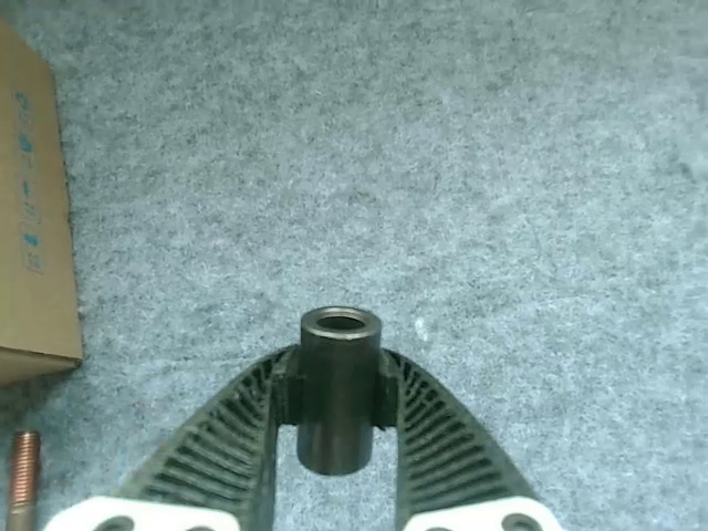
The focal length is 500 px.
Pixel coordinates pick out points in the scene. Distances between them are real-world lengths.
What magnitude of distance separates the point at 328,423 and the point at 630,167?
173 millimetres

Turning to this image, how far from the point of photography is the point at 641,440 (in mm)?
184

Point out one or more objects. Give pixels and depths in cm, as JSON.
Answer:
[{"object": "sleeve", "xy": [337, 337], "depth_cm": 11.1}]

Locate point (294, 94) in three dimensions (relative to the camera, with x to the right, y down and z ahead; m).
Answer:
(-0.034, -0.081, 0.237)

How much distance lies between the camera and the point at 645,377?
0.622ft

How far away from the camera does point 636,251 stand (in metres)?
0.203

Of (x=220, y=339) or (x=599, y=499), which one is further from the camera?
(x=220, y=339)

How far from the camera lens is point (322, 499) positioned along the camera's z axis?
0.616 ft

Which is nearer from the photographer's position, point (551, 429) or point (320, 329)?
point (320, 329)

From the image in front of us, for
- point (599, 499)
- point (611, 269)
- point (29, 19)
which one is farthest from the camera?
point (29, 19)

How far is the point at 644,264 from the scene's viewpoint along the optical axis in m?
0.201

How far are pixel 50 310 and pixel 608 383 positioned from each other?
218 mm

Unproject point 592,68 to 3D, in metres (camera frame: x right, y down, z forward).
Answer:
(0.102, -0.090, 0.227)

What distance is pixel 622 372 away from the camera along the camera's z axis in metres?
0.191

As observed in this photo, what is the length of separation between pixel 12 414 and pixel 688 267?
28.2 cm

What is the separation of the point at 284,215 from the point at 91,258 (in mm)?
89

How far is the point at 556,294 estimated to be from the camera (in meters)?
0.201

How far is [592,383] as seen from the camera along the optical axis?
191 mm
